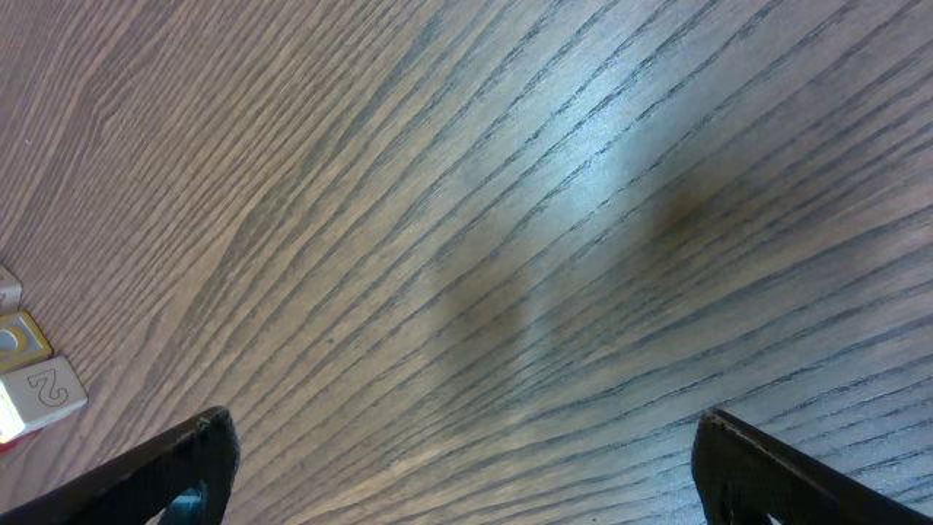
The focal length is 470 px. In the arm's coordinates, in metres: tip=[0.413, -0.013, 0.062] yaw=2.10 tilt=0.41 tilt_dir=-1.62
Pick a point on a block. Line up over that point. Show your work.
Block: pixel (44, 394)
Going straight down, the gripper lands at: (534, 325)
Gap right in the image ≈ -0.260 m
Gap up in the image ≈ -0.068 m
Image right, in the arm's axes = (cos(yaw), sin(yaw)) = (cos(2.10), sin(2.10)) = (-0.505, 0.863)
Image up, in the arm's axes = (-sin(yaw), cos(yaw)) = (-0.863, -0.505)
Move = gap right × image right + gap up × image up = -0.260 × (-0.505, 0.863) + (-0.068) × (-0.863, -0.505) = (0.190, -0.190) m
Target = tip + move = (0.413, -0.013) + (0.190, -0.190) = (0.603, -0.203) m
Length of the move = √(0.190² + (-0.190)²) = 0.269 m
Lined up already (within 0.02 m)? 0.269 ≥ 0.02, so no
